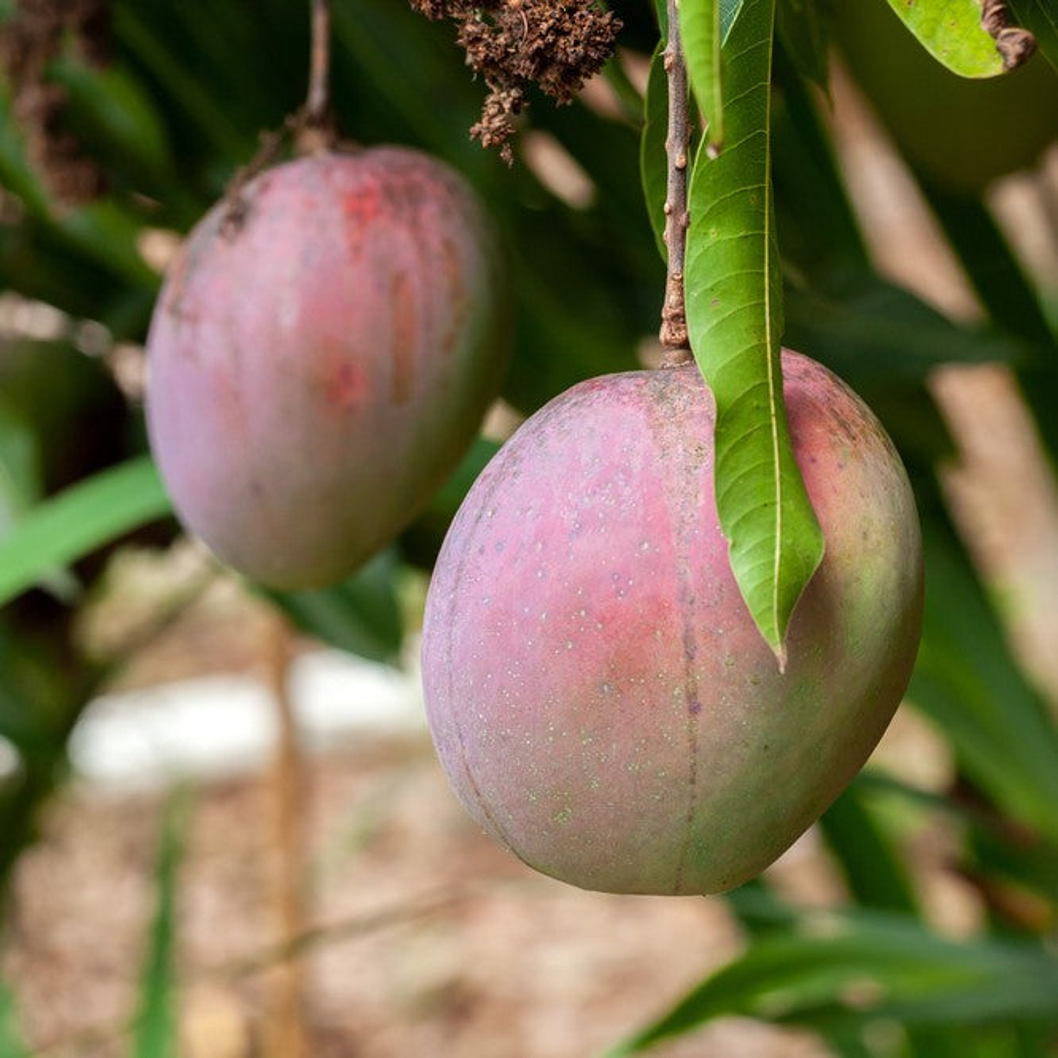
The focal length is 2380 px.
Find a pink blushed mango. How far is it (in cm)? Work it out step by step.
Pixel: (661, 639)
Edge pixels: (523, 858), (833, 377)
Size in pixels = √((833 − 523)² + (858 − 377)²) = 572 px
Physical size ≈ 10.9 cm
Depth = focal length × physical size ÷ size in pixels = 2380 × 10.9 ÷ 572 = 45.4 cm
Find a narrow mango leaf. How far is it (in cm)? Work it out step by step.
Pixel: (655, 148)
Edge pixels: (661, 42), (661, 258)
Size in pixels = 258 − 42 = 216 px
Physical size ≈ 4.3 cm
Depth = focal length × physical size ÷ size in pixels = 2380 × 4.3 ÷ 216 = 47.4 cm
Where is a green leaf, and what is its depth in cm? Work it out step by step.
Pixel: (888, 334)
Edge pixels: (787, 318), (1025, 356)
Size in pixels = √((1025 − 787)² + (356 − 318)²) = 241 px
Physical size ≈ 7.5 cm
Depth = focal length × physical size ÷ size in pixels = 2380 × 7.5 ÷ 241 = 74.1 cm
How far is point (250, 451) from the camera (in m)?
0.563
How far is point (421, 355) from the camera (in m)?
0.556
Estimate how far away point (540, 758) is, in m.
0.455
